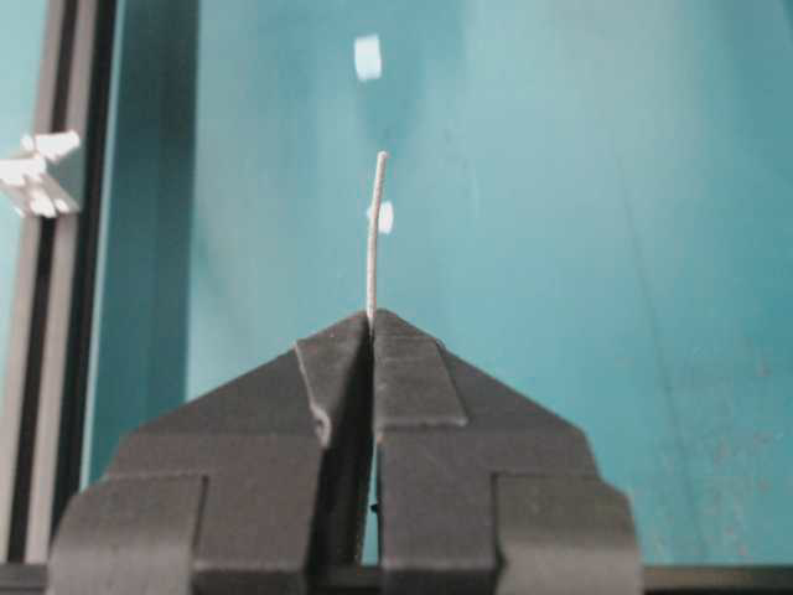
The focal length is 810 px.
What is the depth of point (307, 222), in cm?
30.8
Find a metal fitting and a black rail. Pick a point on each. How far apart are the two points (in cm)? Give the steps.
Metal fitting: pixel (37, 174), depth ≈ 25.0 cm
Black rail: pixel (50, 311), depth ≈ 26.3 cm
Difference in the image plane ≈ 4.3 cm
Depth difference = 26.3 - 25.0 = 1.3 cm
Total distance = √(difference in the image plane² + depth difference²) = √(4.3² + 1.3²) = 4.5 cm
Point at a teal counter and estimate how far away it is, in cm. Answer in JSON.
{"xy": [595, 187], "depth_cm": 30.6}
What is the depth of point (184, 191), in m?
0.316
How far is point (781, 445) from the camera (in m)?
0.270
